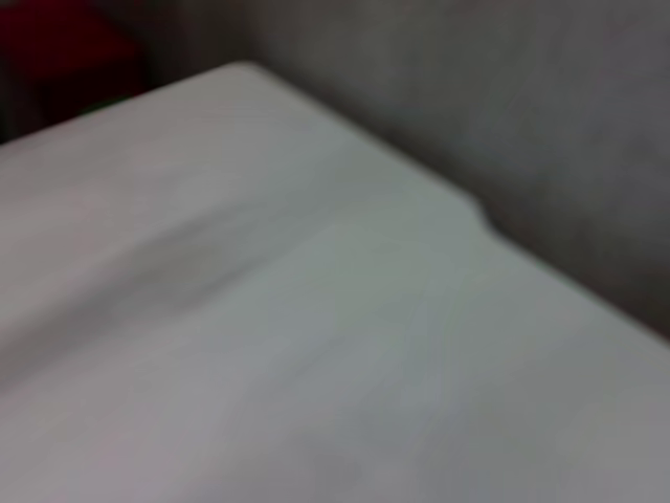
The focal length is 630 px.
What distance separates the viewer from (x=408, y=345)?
47.0 centimetres

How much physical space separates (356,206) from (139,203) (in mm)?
201

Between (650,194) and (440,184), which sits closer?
(650,194)

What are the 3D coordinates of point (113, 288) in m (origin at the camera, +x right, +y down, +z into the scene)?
(-0.182, 0.028, 0.507)

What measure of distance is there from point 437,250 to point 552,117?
0.473 feet

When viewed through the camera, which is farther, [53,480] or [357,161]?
[357,161]

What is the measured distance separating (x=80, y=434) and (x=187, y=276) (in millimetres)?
152

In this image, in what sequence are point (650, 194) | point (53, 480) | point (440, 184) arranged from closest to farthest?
point (53, 480), point (650, 194), point (440, 184)

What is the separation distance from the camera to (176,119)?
706mm

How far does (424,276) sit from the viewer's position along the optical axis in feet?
1.72

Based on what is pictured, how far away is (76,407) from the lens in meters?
0.42

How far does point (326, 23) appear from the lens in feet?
2.34

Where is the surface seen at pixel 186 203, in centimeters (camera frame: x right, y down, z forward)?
(-14.4, -4.6, 59.1)

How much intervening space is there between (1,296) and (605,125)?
0.49 m

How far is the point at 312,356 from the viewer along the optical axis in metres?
0.46

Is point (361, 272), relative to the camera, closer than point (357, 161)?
Yes

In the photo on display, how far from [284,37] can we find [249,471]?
22.23 inches

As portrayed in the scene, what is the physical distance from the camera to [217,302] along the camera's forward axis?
0.50m

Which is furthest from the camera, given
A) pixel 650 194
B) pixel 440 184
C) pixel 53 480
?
pixel 440 184

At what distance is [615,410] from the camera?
432mm

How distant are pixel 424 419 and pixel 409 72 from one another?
364 millimetres

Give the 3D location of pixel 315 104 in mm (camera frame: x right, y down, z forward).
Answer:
(-31, -174, 744)

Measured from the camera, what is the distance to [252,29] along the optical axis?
2.751ft
